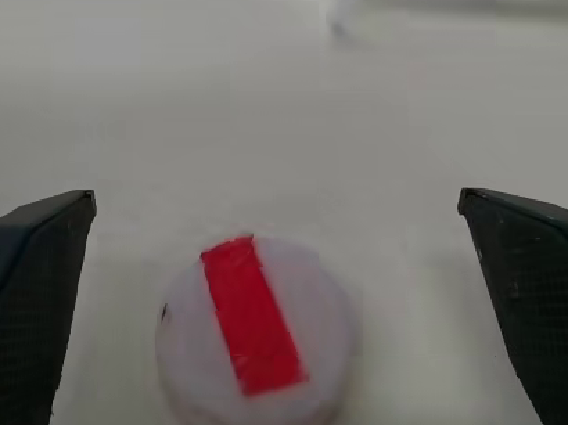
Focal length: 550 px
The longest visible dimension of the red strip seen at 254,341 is 1 inch.
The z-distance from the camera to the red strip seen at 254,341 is 3 inches.
